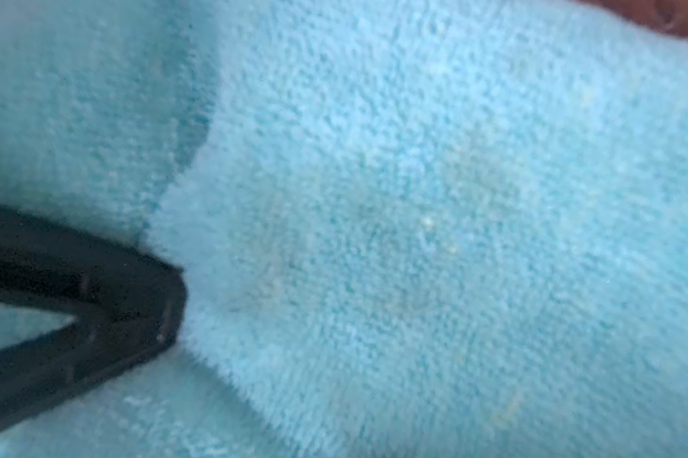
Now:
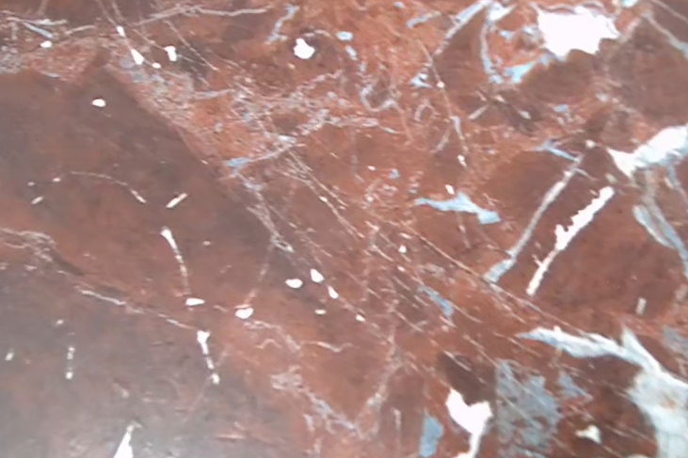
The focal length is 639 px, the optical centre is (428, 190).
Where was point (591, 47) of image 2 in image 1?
out of view
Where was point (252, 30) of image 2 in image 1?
hidden
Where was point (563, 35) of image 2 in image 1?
out of view
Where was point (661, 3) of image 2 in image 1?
out of view
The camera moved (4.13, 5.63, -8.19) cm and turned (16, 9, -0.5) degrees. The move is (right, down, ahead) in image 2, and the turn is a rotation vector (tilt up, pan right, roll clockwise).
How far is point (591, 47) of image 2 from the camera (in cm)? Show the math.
In image 1: out of view, so can't triangulate
Estimated depth: about 17.5 cm
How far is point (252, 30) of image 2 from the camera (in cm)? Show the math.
In image 1: hidden, so can't triangulate
Estimated depth: about 19.4 cm
